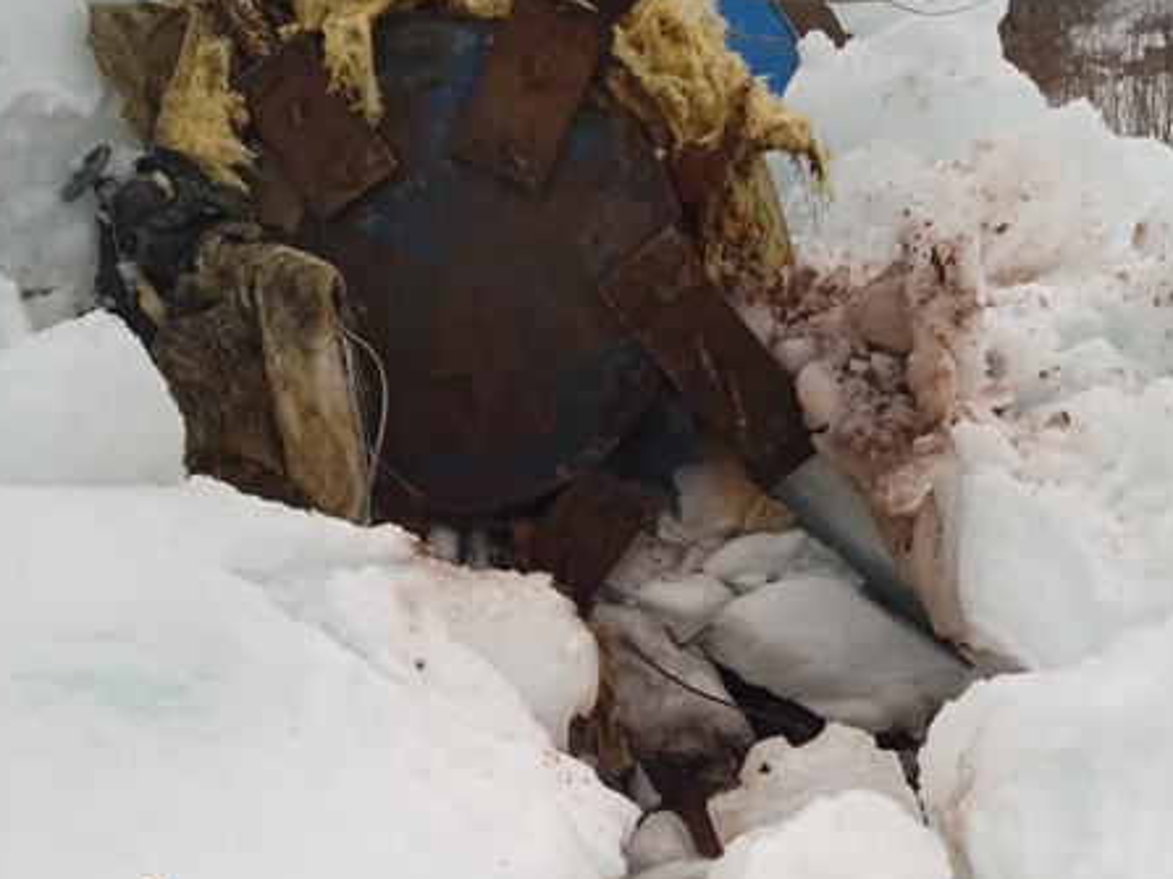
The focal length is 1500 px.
Question: how long is the ice chunk at <835, 654>
Answer: Approximately 0.31 meters.

Question: What does the rusty metal plate at <492, 284> measure lengthwise?
Answer: I'd put the rusty metal plate at <492, 284> at 0.60 meters.

Question: Estimate depth: the ice chunk at <835, 654>.
Answer: Its depth is about 1.83 meters.

